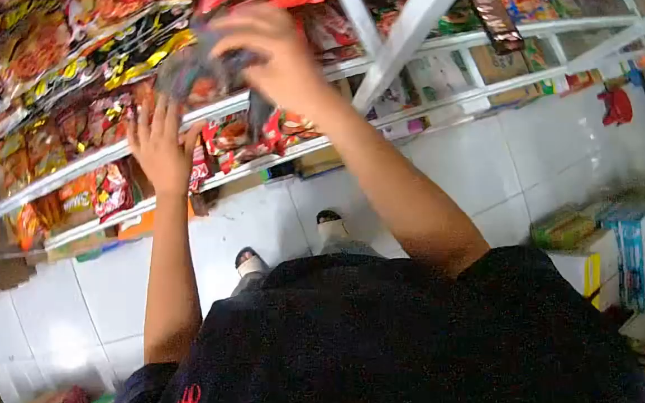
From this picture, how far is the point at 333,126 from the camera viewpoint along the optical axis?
307 millimetres

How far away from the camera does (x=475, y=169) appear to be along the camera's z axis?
145.6cm

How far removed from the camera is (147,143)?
383 millimetres

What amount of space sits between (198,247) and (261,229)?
258mm

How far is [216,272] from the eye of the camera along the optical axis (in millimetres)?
1244

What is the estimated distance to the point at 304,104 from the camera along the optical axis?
30.1 cm

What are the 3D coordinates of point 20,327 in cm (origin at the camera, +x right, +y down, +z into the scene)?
(-142.5, 62.7, 107.9)

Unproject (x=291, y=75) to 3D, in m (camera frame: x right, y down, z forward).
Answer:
(-0.027, -0.111, 0.288)

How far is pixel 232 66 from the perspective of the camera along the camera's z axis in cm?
27.9

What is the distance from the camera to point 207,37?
0.863 ft

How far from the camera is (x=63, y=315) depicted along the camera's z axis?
1.136 metres

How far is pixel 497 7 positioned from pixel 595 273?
38.89 inches

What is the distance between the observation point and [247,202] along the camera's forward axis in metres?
1.240

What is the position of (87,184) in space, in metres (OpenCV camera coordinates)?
(-0.559, -0.038, 0.683)
